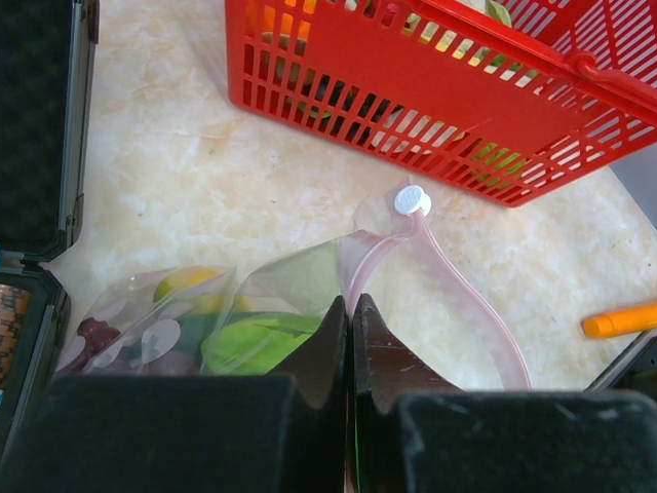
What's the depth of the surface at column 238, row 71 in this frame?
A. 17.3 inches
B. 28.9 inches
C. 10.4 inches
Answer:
A
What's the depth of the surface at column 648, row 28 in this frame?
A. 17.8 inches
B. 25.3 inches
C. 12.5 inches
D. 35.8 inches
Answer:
A
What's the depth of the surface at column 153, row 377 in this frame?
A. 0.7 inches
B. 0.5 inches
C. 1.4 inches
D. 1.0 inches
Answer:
C
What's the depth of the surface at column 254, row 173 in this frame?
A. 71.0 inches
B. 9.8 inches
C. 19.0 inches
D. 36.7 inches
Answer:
C
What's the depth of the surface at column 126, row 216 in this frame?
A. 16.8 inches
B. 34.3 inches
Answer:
A
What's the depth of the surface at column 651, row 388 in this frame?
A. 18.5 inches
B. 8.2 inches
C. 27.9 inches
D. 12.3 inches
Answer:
A
